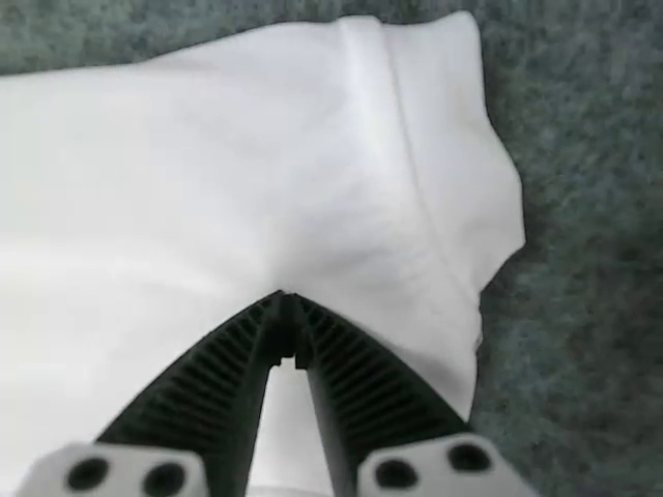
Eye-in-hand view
greater camera distance (the surface at (236, 376), the surface at (561, 435)): surface at (561, 435)
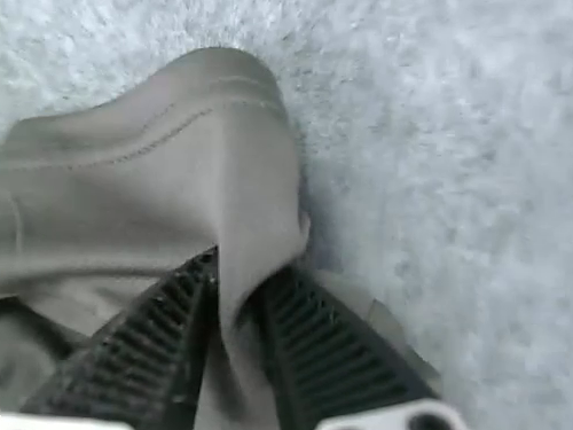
greater camera distance (the surface at (71, 399), the shirt at (162, 172)): shirt at (162, 172)
